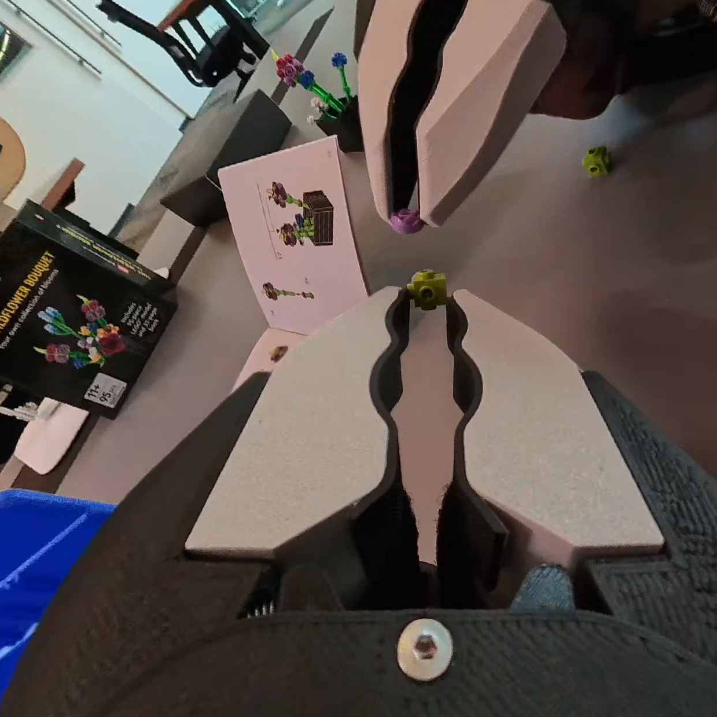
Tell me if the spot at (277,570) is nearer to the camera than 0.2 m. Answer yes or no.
Yes

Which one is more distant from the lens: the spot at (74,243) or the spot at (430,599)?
spot at (74,243)

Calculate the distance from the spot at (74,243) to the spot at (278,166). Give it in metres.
0.272

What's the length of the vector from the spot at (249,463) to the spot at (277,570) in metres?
0.019

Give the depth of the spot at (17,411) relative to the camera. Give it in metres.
0.543

